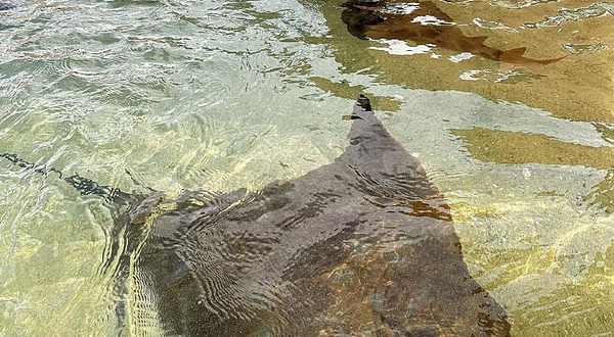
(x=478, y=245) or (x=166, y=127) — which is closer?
(x=478, y=245)

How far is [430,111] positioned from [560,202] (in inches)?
69.6

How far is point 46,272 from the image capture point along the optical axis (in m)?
3.67

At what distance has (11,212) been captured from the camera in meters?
4.25

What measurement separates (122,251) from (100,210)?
31.3 inches

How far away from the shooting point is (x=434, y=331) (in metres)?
2.35

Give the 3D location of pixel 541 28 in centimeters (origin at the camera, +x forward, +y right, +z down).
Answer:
(647, 353, -211)

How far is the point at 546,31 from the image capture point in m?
6.37

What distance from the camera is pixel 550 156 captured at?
4.24 metres

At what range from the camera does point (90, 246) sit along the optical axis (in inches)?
151

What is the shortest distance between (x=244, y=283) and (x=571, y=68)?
497 centimetres

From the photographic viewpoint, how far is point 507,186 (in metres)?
3.96

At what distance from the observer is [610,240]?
3.41 m

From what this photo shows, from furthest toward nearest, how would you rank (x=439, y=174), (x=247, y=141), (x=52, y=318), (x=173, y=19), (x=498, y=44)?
(x=173, y=19) > (x=498, y=44) > (x=247, y=141) > (x=439, y=174) > (x=52, y=318)

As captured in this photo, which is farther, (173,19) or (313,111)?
(173,19)

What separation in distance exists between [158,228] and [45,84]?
416 cm

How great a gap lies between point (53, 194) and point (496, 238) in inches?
168

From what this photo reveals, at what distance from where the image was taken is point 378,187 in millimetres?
3760

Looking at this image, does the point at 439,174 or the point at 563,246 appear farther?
the point at 439,174

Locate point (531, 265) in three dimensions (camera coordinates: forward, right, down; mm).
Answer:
(3283, 1712, 737)

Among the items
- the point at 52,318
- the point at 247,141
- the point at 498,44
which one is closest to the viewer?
the point at 52,318

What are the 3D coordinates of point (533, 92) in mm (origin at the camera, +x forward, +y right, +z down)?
(5109, 2689, -904)

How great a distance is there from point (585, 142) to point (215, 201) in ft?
12.3
